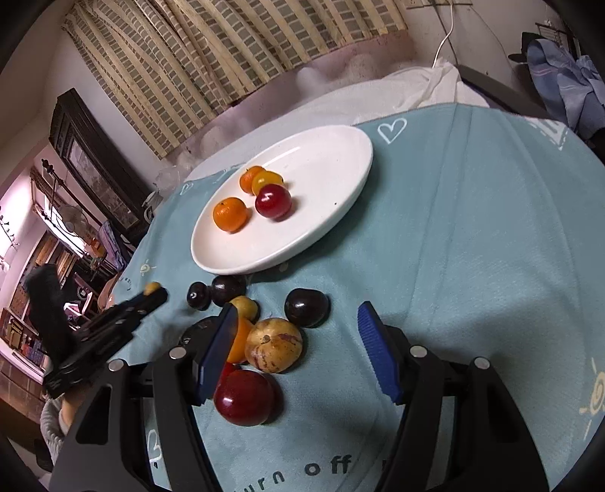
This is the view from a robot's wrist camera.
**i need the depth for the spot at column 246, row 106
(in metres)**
approx. 0.978m

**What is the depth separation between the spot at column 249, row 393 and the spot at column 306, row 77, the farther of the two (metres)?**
approx. 0.703m

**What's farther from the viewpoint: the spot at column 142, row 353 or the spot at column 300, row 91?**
the spot at column 300, row 91

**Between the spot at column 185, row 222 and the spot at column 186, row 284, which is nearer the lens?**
the spot at column 186, row 284

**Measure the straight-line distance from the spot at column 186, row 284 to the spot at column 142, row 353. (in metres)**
approx. 0.131m

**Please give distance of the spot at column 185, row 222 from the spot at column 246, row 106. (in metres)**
approx. 0.835m

